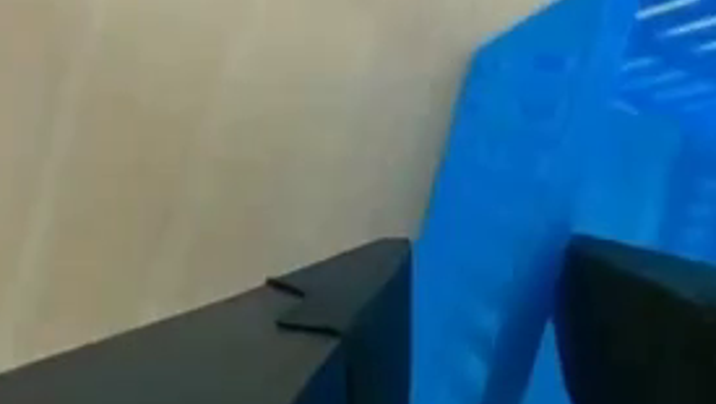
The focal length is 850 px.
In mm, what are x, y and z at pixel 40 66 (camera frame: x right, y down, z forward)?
(-52, -23, 140)

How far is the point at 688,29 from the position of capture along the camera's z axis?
0.435 ft

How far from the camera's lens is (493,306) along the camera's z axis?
0.348 ft

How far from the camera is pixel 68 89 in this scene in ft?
0.466

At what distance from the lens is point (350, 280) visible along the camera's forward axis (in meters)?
0.089

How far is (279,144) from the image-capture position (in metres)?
0.159

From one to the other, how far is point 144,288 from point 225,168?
2.5 cm

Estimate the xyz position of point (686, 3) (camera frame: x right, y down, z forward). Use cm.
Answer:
(4.9, -3.0, 12.2)

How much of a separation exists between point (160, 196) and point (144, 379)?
10.0cm

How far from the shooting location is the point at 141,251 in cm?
15.2

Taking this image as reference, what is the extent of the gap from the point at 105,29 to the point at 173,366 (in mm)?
98

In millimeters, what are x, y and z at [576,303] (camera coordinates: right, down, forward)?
(23, 11, 90)

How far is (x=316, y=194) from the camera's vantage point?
16.4cm

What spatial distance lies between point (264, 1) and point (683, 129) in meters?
0.094

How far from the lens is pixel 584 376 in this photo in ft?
0.285

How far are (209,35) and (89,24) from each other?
0.067ft

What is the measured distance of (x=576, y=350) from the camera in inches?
3.52
